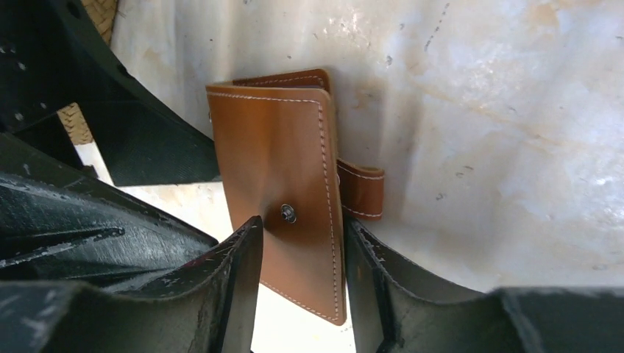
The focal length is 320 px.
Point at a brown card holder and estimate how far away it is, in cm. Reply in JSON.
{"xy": [291, 184], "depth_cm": 13.3}
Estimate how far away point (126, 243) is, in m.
0.116
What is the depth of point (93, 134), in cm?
16.8
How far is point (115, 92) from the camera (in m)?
0.155
